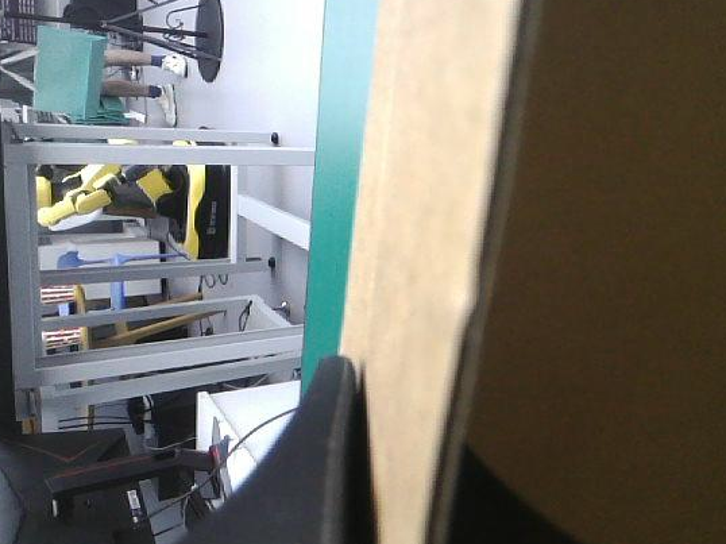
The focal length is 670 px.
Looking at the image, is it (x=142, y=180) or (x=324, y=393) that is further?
(x=142, y=180)

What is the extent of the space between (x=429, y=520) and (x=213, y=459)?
5.434ft

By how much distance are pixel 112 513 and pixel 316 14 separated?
1.733 meters

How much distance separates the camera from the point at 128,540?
1471mm

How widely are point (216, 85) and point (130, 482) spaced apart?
95.92 inches

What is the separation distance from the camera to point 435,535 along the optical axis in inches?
2.66

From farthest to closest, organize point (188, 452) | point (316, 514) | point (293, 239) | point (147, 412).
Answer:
1. point (147, 412)
2. point (293, 239)
3. point (188, 452)
4. point (316, 514)

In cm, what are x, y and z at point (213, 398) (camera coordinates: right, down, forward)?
(-38.5, 32.7, 175.4)

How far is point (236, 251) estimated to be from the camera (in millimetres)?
3045

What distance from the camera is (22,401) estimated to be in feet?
5.716

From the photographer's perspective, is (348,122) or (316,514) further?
(348,122)

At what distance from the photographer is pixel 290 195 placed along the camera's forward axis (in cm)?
268.1

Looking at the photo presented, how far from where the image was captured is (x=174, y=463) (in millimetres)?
1582

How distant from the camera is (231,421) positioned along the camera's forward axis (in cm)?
165.2

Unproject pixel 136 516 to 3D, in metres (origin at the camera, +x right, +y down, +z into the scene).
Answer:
(-0.502, 0.541, 1.534)

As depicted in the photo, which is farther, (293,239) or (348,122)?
(293,239)

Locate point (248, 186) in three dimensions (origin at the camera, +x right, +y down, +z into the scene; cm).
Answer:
(-53.9, -40.3, 313.1)

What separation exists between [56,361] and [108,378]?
24.0 cm

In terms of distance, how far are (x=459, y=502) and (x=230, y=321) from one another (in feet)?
10.427

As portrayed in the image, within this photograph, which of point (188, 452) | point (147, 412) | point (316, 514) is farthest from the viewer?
point (147, 412)

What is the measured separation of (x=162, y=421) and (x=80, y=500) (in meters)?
1.922

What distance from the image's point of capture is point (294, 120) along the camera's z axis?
2587 millimetres

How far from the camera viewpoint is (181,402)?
136.34 inches
